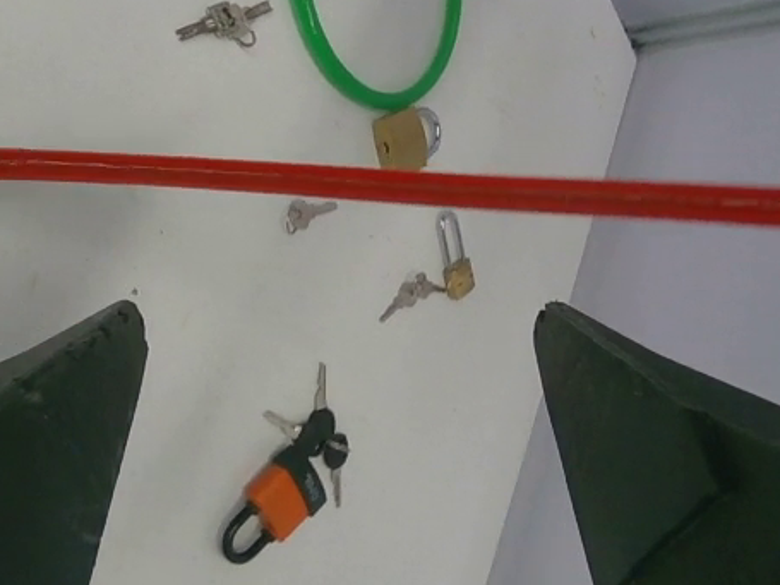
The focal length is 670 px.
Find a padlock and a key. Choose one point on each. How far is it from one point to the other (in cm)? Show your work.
Padlock: at (287, 493), depth: about 41.0 cm
Key: at (299, 217), depth: about 43.8 cm
Gap in the image plane: about 17.1 cm
Depth gap = 43.8 - 41.0 = 2.8 cm
Total distance = sqrt(gap in the image plane^2 + depth gap^2) = sqrt(17.1^2 + 2.8^2) = 17.3 cm
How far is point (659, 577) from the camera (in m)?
0.09
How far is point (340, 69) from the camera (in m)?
0.45
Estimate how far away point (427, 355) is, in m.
0.55
